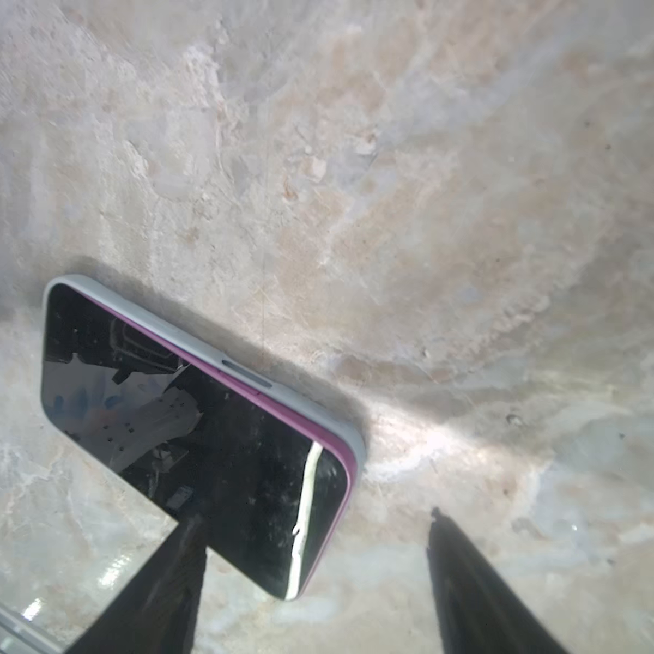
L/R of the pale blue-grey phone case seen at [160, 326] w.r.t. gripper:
left
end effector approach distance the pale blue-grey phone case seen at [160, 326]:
7 centimetres
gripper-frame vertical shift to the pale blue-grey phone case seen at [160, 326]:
up 2 centimetres
